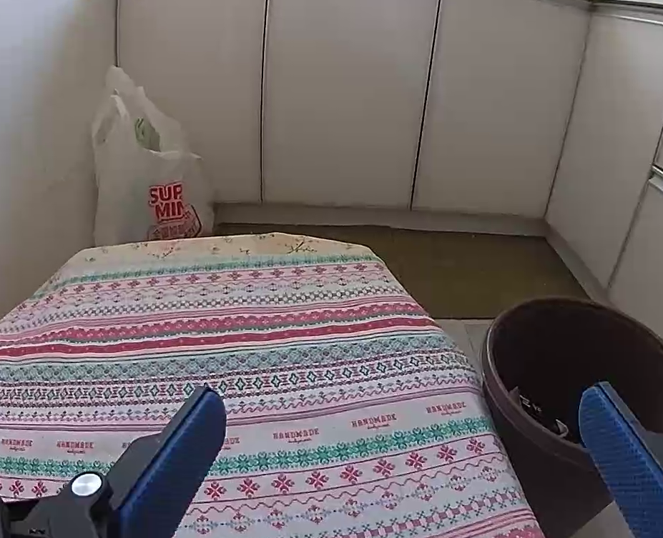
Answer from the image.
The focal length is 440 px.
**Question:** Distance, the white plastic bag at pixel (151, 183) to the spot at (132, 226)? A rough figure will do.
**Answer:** around 11 centimeters

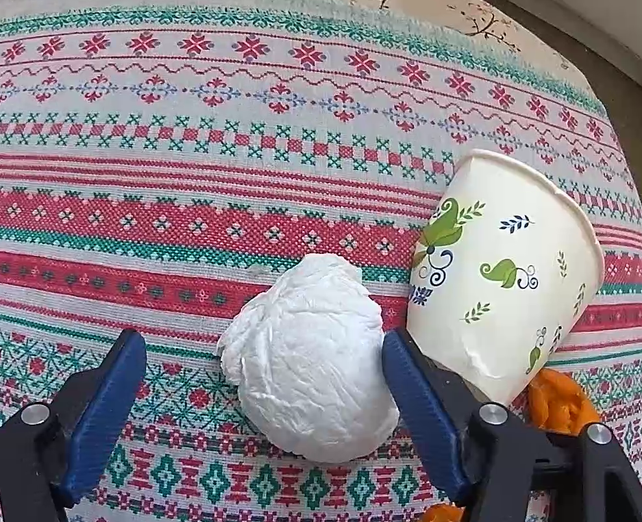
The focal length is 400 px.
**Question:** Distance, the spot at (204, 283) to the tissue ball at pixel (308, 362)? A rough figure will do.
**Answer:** around 5 centimeters

